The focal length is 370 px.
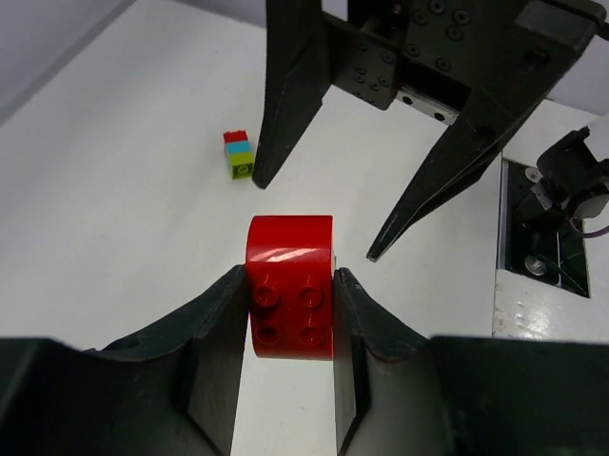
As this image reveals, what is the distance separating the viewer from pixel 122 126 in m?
0.527

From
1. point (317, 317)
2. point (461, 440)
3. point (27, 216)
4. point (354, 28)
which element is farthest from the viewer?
point (27, 216)

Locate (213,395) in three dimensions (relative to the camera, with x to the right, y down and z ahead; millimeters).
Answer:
(-21, 39, 89)

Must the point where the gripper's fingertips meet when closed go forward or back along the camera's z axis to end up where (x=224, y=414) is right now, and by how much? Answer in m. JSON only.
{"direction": "back", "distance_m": 0.049}

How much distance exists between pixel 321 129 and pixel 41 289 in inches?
16.57

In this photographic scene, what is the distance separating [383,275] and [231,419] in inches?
14.67

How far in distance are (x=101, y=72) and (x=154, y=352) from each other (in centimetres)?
64.4

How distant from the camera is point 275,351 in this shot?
0.463 feet

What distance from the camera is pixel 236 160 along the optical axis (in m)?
0.485

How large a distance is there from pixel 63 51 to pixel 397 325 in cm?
71.5

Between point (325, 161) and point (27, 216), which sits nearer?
point (27, 216)

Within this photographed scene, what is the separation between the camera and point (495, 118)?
13.7 cm

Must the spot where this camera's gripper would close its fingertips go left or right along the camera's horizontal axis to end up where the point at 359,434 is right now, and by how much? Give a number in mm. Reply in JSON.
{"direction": "right", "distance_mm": 18}

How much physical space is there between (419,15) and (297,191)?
370mm

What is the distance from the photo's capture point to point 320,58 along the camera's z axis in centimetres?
18.4

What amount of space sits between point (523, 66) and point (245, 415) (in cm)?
36.6

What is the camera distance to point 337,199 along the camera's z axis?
51.3 cm

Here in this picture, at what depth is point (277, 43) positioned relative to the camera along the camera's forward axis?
0.166 meters

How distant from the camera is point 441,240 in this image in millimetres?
500

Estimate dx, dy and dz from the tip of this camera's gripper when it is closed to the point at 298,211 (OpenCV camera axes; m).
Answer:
(0.002, -0.046, 0.345)

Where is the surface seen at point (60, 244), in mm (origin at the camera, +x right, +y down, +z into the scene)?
(-281, 13, 431)

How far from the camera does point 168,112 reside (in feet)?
1.809

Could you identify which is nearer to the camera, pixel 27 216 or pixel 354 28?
pixel 354 28

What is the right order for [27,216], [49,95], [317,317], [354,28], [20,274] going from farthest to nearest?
1. [49,95]
2. [27,216]
3. [20,274]
4. [354,28]
5. [317,317]

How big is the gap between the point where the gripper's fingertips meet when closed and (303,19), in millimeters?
109

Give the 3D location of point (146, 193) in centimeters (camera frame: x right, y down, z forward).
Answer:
(-20.0, -5.2, 47.9)

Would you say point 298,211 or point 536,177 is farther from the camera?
point 536,177
